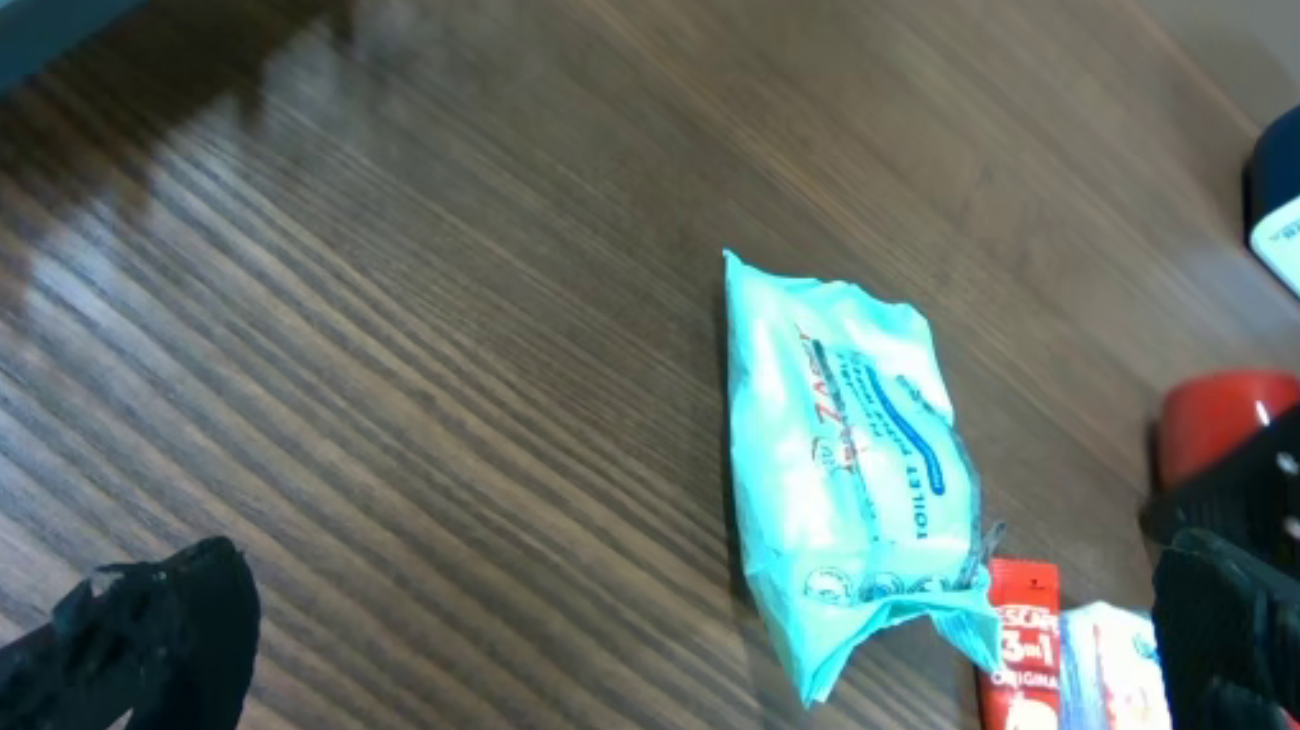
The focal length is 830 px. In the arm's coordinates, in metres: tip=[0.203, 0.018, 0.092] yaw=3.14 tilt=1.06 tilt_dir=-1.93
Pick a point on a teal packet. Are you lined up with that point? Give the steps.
Teal packet: pixel (867, 547)
Spot straight below the gripper: (451, 655)
Offset right in the picture ≈ 0.085 m
Offset up in the picture ≈ 0.026 m
Picture right, in the arm's axes = (cos(yaw), sin(yaw)) = (cos(3.14), sin(3.14)) = (-1.000, 0.002)
Picture up, in the arm's axes = (-sin(yaw), cos(yaw)) = (-0.002, -1.000)
Move = offset right × picture right + offset up × picture up = 0.085 × (-1.000, 0.002) + 0.026 × (-0.002, -1.000) = (-0.085, -0.026) m
New position = tip + move = (0.203, 0.018) + (-0.085, -0.026) = (0.118, -0.008) m
Length of the move = √((-0.085)² + (-0.026)²) = 0.089 m
Lined up (within 0.02 m)? 0.089 ≥ 0.02, so no
